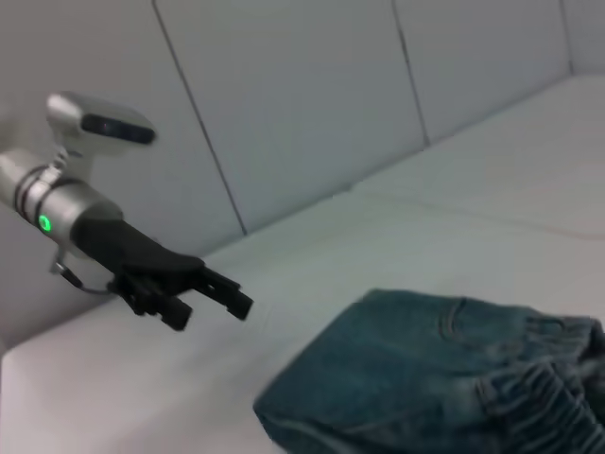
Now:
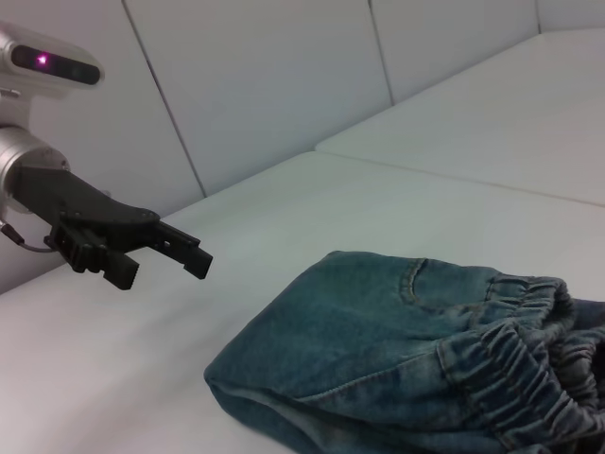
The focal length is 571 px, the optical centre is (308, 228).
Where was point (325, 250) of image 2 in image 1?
[363, 286]
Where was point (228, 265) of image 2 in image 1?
[269, 301]
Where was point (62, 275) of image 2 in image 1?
[111, 311]
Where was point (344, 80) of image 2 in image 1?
[379, 123]
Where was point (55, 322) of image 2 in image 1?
[105, 355]
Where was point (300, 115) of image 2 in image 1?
[336, 157]
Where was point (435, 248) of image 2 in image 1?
[471, 285]
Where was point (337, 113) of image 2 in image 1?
[373, 153]
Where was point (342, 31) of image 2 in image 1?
[377, 77]
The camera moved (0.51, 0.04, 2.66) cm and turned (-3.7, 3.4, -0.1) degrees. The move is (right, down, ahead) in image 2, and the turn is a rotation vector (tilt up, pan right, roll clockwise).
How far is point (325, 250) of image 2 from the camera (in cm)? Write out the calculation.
Same point in image 1: (363, 286)
Lens distortion: small
With the camera's turn undone = (363, 286) rotated by (3.7, -3.4, 0.1) degrees = (329, 249)
Shift in x = 329 - 325 = 4 px, too small to triangulate
Depth by eye: about 64.6 cm
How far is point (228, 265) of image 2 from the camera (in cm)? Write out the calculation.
Same point in image 1: (269, 301)
Lens distortion: small
With the camera's turn undone = (269, 301) rotated by (3.7, -3.4, 0.1) degrees = (235, 264)
Shift in x = 235 - 228 = 7 px, too small to triangulate
Depth by eye: about 68.9 cm
